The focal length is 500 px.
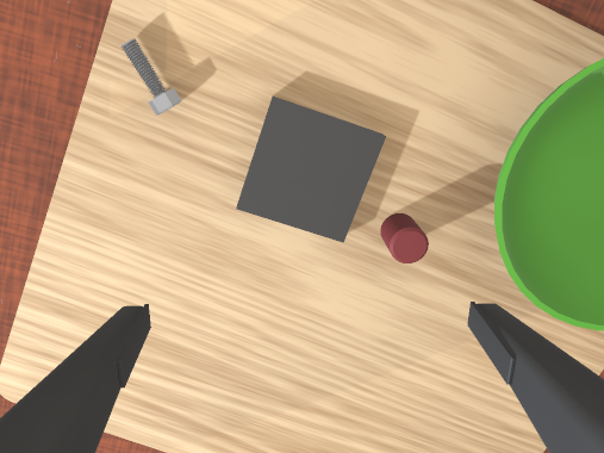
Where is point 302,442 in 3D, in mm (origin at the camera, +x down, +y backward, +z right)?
(133, -313, 0)

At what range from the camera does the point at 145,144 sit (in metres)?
0.246

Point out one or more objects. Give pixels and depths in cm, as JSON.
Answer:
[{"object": "cylinder", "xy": [404, 239], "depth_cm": 24.3}, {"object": "bolt", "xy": [150, 79], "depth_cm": 22.7}, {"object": "tile", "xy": [309, 169], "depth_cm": 24.5}, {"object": "bowl", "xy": [590, 196], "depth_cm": 26.3}]

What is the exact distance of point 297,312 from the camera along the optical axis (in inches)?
11.11

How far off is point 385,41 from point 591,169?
12.5cm

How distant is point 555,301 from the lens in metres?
0.254

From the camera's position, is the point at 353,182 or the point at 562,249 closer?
the point at 353,182

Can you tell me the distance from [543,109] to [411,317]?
132 mm

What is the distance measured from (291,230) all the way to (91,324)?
0.413 ft

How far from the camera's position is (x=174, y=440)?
308mm

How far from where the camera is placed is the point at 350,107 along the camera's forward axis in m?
0.245

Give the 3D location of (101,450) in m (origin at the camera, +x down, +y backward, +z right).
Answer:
(0.139, -0.309, -0.125)

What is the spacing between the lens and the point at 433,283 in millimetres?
280

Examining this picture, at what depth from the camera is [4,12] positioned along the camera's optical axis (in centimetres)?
22.3

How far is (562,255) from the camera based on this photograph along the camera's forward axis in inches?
10.61

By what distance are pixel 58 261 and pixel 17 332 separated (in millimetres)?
52
